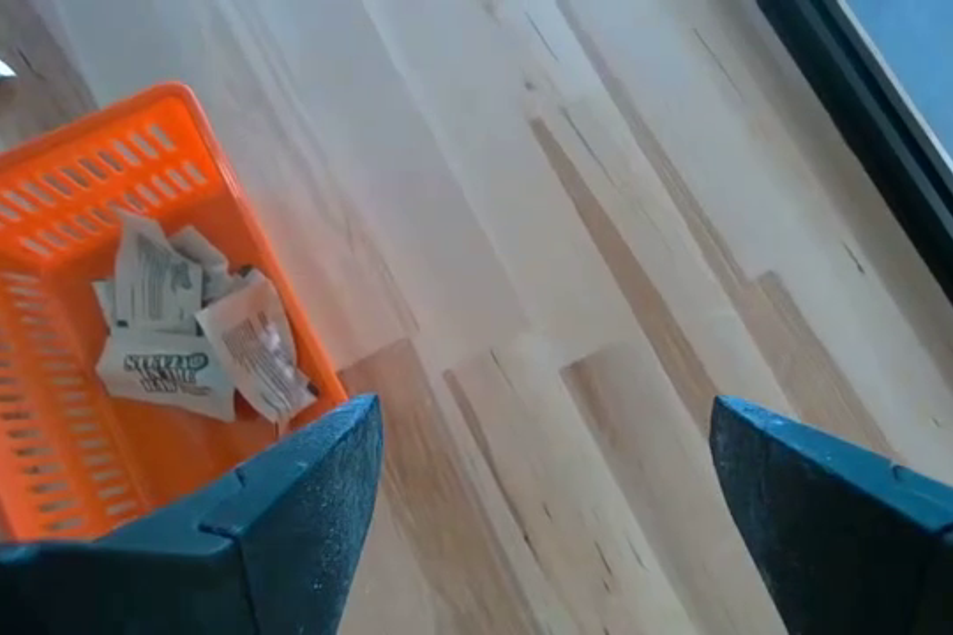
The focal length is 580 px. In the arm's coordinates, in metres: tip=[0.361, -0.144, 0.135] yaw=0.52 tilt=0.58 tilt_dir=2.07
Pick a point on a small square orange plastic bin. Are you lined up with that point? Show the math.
Small square orange plastic bin: at (89, 457)
Going straight down, the gripper lands at: (517, 436)
Offset right in the picture ≈ -0.163 m
Offset up in the picture ≈ -0.009 m
Picture right, in the arm's axes = (cos(yaw), sin(yaw)) = (cos(0.52), sin(0.52)) = (0.868, 0.497)
Picture up, in the arm's axes = (-sin(yaw), cos(yaw)) = (-0.497, 0.868)
Move = offset right · picture right + offset up · picture up = -0.163 · (0.868, 0.497) + (-0.009) · (-0.497, 0.868) = (-0.137, -0.089) m
New position = tip + move = (0.361, -0.144) + (-0.137, -0.089) = (0.224, -0.233) m
Length of the move = √((-0.137)² + (-0.089)²) = 0.163 m
Lined up (within 0.02 m)? 0.163 ≥ 0.02, so no
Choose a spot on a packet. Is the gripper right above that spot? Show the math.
Packet: at (159, 369)
Going straight down, the gripper lands at: (517, 436)
Offset right in the picture ≈ -0.148 m
Offset up in the picture ≈ 0.026 m
Picture right, in the arm's axes = (cos(yaw), sin(yaw)) = (cos(0.52), sin(0.52)) = (0.868, 0.497)
Picture up, in the arm's axes = (-sin(yaw), cos(yaw)) = (-0.497, 0.868)
Move = offset right · picture right + offset up · picture up = -0.148 · (0.868, 0.497) + 0.026 · (-0.497, 0.868) = (-0.141, -0.051) m
New position = tip + move = (0.361, -0.144) + (-0.141, -0.051) = (0.220, -0.195) m
Length of the move = √((-0.141)² + (-0.051)²) = 0.150 m
Lined up (within 0.02 m)? 0.150 ≥ 0.02, so no
